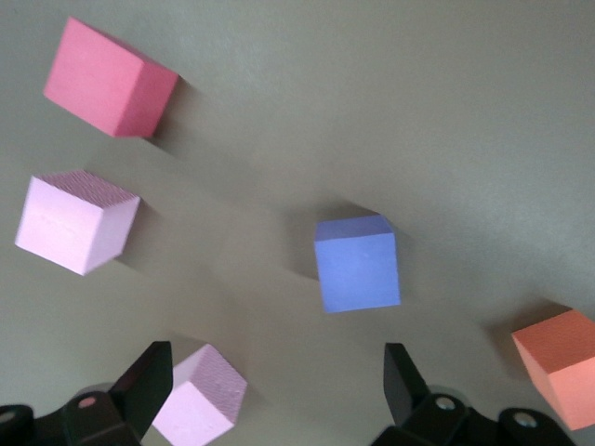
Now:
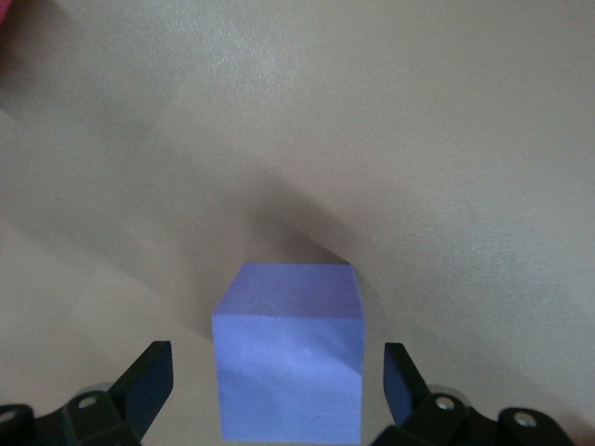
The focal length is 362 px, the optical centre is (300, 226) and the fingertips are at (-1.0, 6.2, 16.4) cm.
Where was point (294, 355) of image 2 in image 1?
[359, 258]
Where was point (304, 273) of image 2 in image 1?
[356, 221]
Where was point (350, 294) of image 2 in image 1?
[384, 225]
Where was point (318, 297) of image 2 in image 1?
[366, 228]
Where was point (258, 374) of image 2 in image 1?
[341, 271]
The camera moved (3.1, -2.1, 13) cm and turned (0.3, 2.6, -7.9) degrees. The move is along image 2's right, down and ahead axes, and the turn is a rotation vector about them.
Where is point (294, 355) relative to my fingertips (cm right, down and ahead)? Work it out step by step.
Same point in image 1: (359, 258)
Lens distortion: small
Corrected for the turn = (359, 258) rotated by (-0.3, -2.6, 7.9) degrees = (337, 266)
Parallax in y = 266 − 355 = -89 px
Pixels from centre = 266 − 226 = 40 px
Depth = (focal length × move down − pixels from centre × move ahead) ÷ parallax = (362 × (-2.1) − 40 × 13) ÷ (-89) = (-760.2 − 520) ÷ (-89) = -1280.2 ÷ (-89) = 14.4 cm
Right of the camera = (x − centre x) × depth ÷ focal length = (294 − 300) × 14.4 ÷ 362 = -0.2 cm
Down from the camera = (y − centre y) × depth ÷ focal length = (355 − 226) × 14.4 ÷ 362 = 5.1 cm
From the fingertips = (right, down, depth) − fingertips = (-0.2, 5.1, 14.4) − (-1.0, 6.2, 16.4) = (0.8, -1.1, -2.0) cm
Would closing now pinch that exact spot? maybe
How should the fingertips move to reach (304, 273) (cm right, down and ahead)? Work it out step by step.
Same point in image 1: (356, 221)
Lens distortion: small
Corrected for the turn = (356, 221) rotated by (-0.3, -2.6, 7.9) degrees = (339, 229)
Parallax in y = 229 − 273 = -44 px
Pixels from centre = 229 − 226 = 3 px
Depth = (focal length × move down − pixels from centre × move ahead) ÷ parallax = (362 × (-2.1) − 3 × 13) ÷ (-44) = (-760.2 − 39) ÷ (-44) = -799.2 ÷ (-44) = 18.2 cm
Right of the camera = (x − centre x) × depth ÷ focal length = (304 − 300) × 18.2 ÷ 362 = 0.2 cm
Down from the camera = (y − centre y) × depth ÷ focal length = (273 − 226) × 18.2 ÷ 362 = 2.4 cm
From the fingertips = (right, down, depth) − fingertips = (0.2, 2.4, 18.2) − (-1.0, 6.2, 16.4) = (1.2, -3.8, 1.8) cm
Would closing now pinch that exact spot? no
